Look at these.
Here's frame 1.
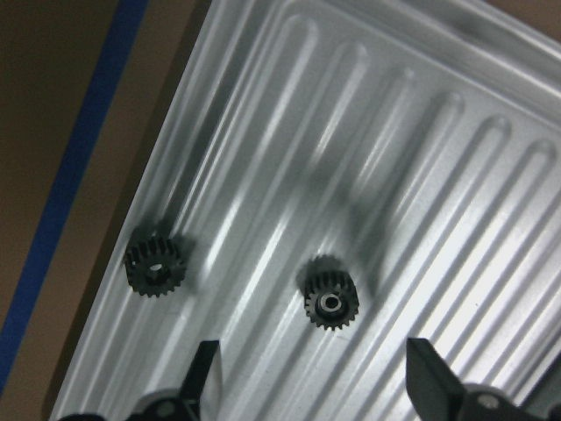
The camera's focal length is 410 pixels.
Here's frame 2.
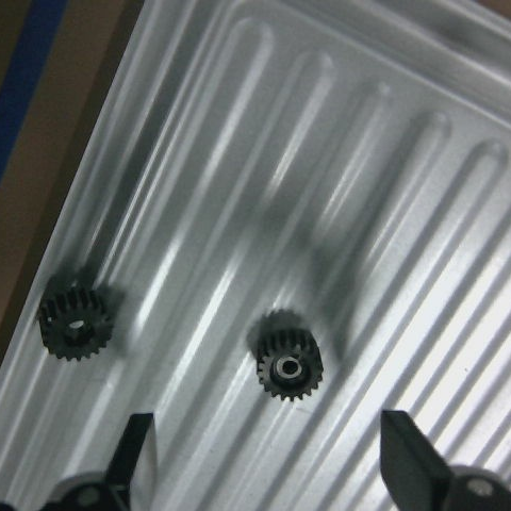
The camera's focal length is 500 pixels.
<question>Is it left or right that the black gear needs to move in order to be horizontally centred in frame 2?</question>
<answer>Right</answer>
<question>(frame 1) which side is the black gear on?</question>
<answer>Left</answer>
